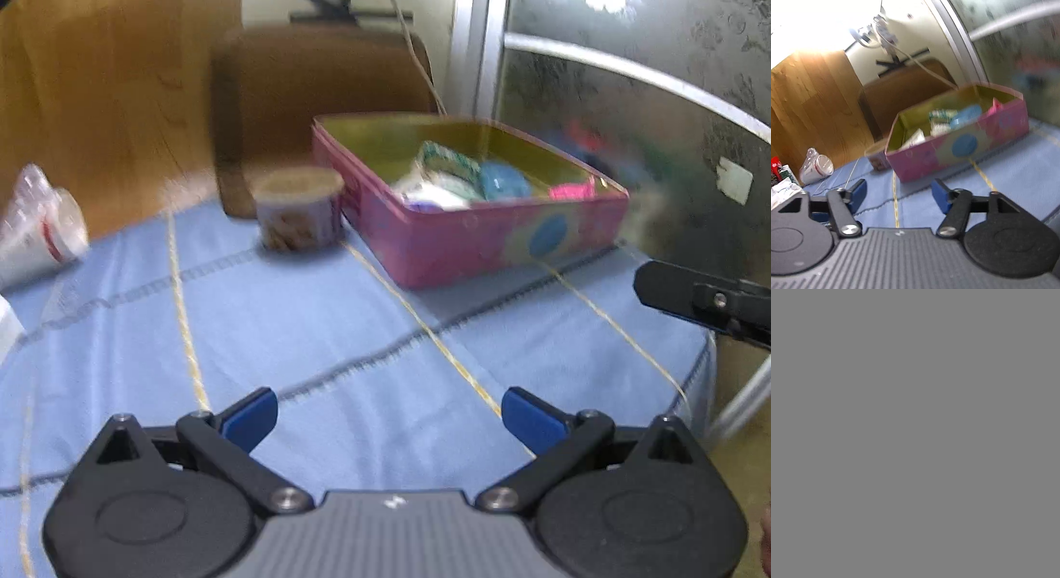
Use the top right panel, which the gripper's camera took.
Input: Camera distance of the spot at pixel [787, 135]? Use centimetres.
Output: around 53.3 cm
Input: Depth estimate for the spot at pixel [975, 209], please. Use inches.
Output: around 3.4 in
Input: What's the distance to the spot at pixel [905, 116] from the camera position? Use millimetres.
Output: around 536 mm
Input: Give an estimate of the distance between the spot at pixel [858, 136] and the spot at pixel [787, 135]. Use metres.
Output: around 0.318 m
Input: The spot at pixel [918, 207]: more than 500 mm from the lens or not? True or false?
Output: false
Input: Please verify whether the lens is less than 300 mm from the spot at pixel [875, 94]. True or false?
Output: false
